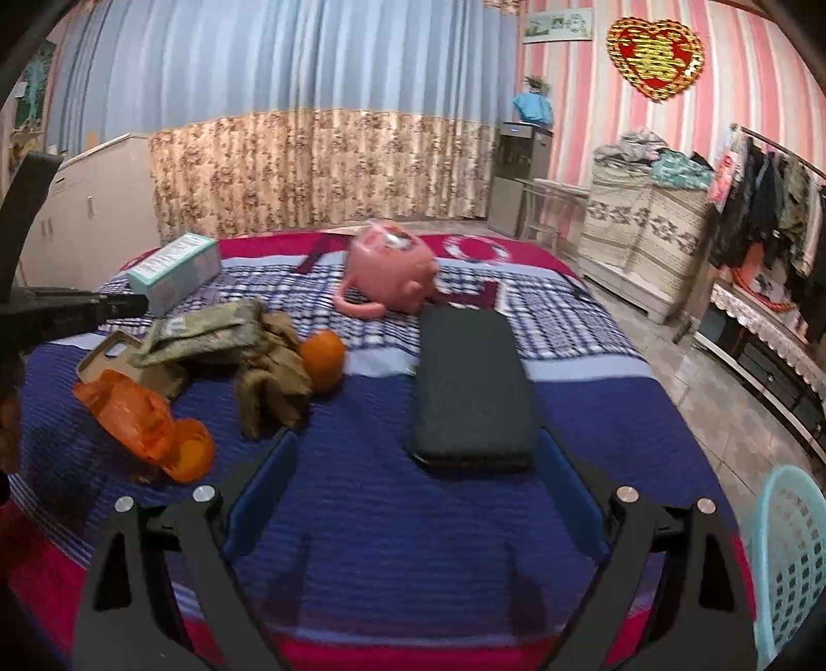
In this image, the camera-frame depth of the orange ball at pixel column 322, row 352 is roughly 7.9 inches.
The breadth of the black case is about 3.0 inches.
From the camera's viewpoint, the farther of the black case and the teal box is the teal box.
